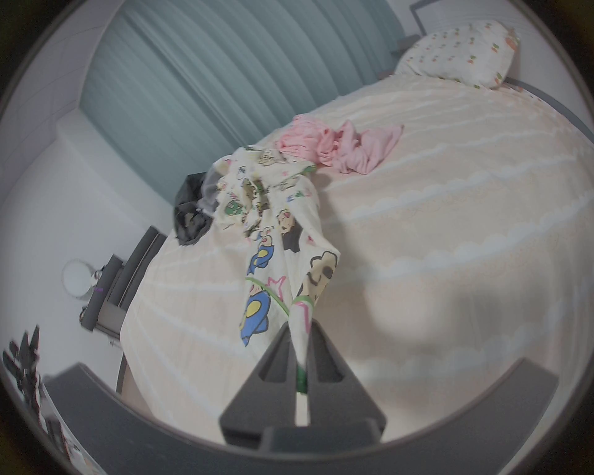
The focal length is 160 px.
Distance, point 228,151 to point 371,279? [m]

1.778 m

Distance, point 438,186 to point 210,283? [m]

0.351 m

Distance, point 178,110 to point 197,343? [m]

1.933 m

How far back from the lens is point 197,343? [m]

0.181 m

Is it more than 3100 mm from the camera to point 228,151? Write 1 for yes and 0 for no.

0

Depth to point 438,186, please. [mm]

138 mm

